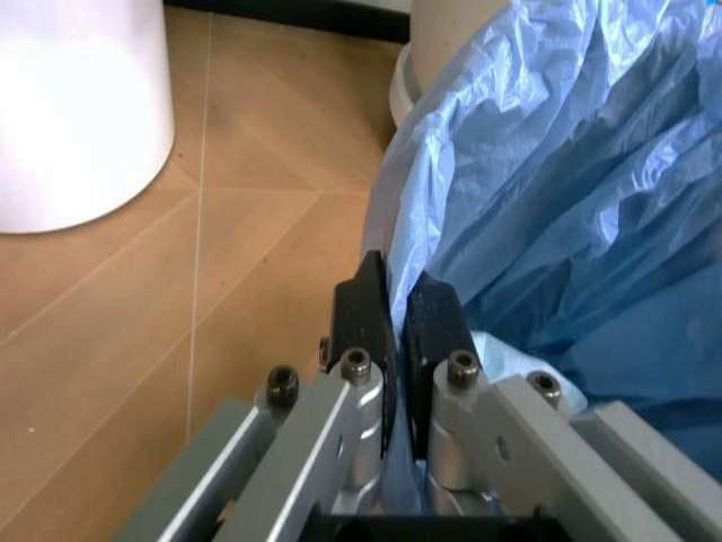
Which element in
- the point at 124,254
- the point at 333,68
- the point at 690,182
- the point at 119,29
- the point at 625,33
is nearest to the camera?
the point at 625,33

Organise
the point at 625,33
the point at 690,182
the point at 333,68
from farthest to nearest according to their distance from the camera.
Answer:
the point at 333,68 → the point at 690,182 → the point at 625,33

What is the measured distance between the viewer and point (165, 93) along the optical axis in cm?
54.8

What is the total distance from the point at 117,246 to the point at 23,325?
12.3 cm

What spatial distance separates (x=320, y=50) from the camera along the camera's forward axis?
86.7 centimetres

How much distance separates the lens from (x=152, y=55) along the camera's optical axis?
48.8 cm

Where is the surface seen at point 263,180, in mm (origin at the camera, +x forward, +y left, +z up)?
(627, 164, 119)

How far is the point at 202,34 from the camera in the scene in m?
0.78

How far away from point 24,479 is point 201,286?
0.23m

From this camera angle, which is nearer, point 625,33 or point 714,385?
point 625,33

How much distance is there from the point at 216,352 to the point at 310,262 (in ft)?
0.57

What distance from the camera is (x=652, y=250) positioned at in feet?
0.60

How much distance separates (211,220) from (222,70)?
0.31m

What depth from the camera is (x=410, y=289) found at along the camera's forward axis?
11.0 centimetres

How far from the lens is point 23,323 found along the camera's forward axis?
42.6 centimetres

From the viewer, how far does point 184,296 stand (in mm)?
493

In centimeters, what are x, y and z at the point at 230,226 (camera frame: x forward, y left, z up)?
(56.5, 19.9, 5.4)

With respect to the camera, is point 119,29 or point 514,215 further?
point 119,29

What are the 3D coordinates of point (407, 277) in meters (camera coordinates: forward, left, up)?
(0.108, -0.014, -0.001)

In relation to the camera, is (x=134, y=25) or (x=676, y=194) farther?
(x=134, y=25)

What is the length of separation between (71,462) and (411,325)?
1.440 feet

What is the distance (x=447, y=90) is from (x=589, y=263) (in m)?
0.13

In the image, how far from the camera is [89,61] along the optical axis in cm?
40.0
